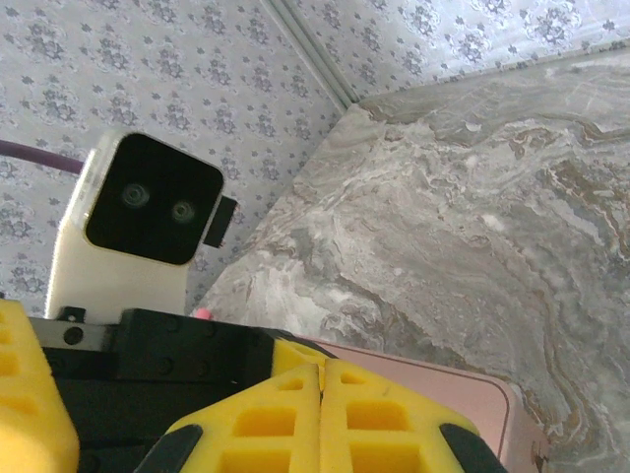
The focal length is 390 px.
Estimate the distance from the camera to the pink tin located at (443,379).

24.4 centimeters.

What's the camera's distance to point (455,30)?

54.8 centimeters.

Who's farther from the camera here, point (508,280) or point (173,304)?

Point (508,280).

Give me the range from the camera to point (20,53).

52.6 centimeters.

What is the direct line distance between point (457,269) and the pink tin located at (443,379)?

17.3 centimeters.

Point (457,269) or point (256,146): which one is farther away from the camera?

Point (256,146).

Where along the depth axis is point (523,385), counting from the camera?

29.2 centimeters.

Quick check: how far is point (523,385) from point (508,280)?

9.7 centimeters.

